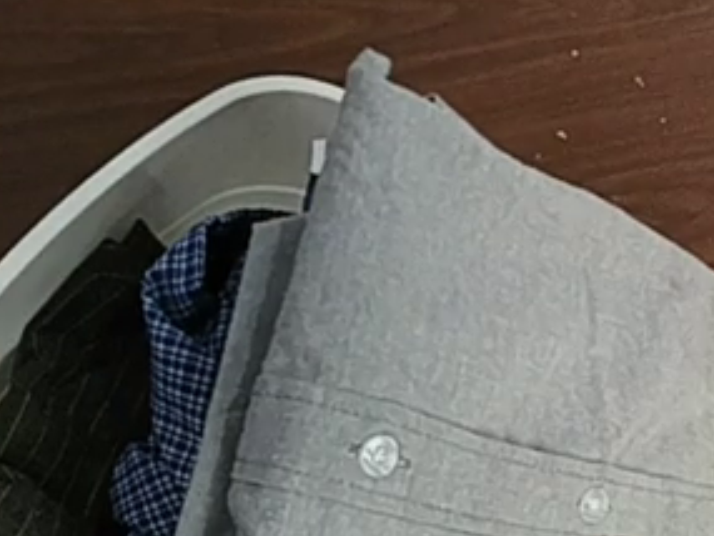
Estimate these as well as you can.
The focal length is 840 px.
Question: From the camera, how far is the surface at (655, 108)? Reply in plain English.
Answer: Approximately 59.5 centimeters.

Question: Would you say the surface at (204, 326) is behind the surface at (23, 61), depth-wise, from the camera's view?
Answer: Nope.

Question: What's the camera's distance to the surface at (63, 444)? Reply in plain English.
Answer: Its depth is about 29.6 centimeters.

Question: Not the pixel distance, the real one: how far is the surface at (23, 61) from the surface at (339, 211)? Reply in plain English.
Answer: 26.6 centimeters

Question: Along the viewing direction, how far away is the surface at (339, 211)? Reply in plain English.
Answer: I'd say 23.8 centimeters.

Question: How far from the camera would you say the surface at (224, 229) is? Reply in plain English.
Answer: Close to 31.1 centimeters.

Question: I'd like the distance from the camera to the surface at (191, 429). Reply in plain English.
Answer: It's 27.9 centimeters away.

